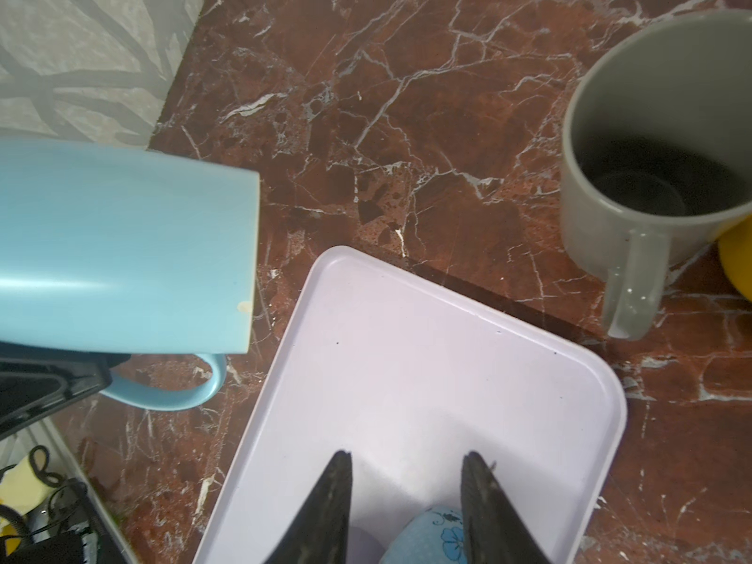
**Question:** Where does the grey mug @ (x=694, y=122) sit laterally compared with the fingertips?
1) 15 centimetres to the right 2) 15 centimetres to the left
**Answer:** 1

**Question:** From the hand camera, give the grey mug's vertical offset from the gripper centerline.
1) 8 centimetres down 2) 8 centimetres up
**Answer:** 2

**Question:** How far is the grey mug in front of your fingers, counting only the direction they point?
1) 6 centimetres 2) 11 centimetres
**Answer:** 2

